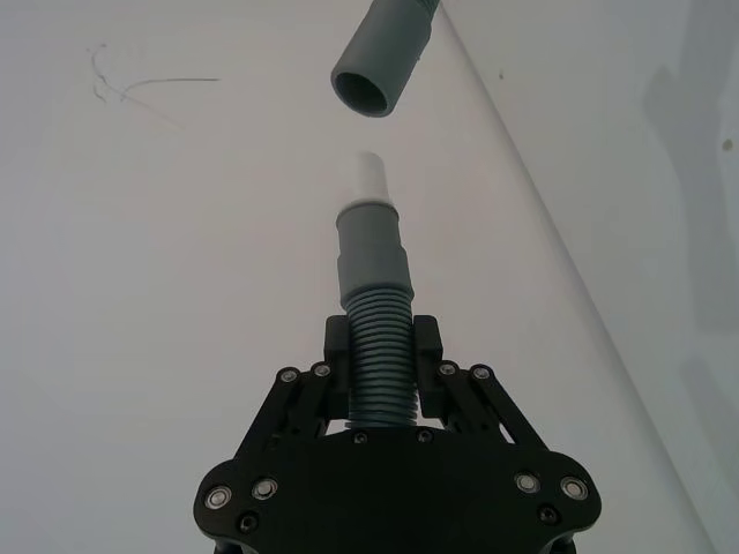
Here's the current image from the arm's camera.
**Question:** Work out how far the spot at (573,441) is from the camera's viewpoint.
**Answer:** 34.6 centimeters

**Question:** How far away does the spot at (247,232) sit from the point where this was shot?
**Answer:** 42.4 centimeters

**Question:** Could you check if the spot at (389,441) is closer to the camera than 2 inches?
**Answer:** no

